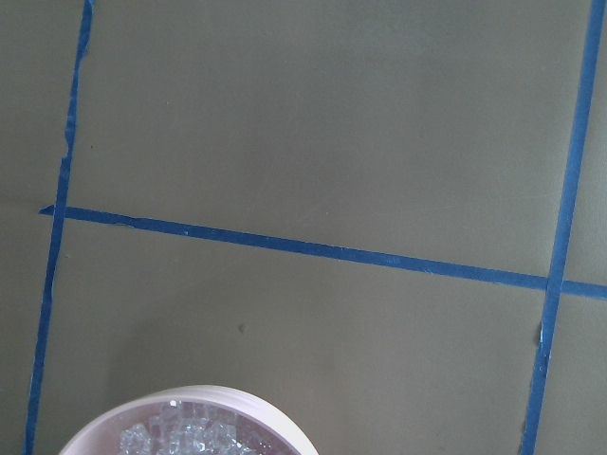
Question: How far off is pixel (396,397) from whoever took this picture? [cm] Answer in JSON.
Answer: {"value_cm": 34.4}

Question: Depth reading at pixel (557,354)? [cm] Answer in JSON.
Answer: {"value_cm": 33.1}

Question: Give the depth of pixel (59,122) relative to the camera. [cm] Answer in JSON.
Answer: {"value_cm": 37.2}

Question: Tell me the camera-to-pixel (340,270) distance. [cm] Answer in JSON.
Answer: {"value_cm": 34.8}

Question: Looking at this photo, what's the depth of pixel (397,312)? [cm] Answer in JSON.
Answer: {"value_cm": 34.4}

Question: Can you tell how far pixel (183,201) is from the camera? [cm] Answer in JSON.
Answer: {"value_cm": 36.1}

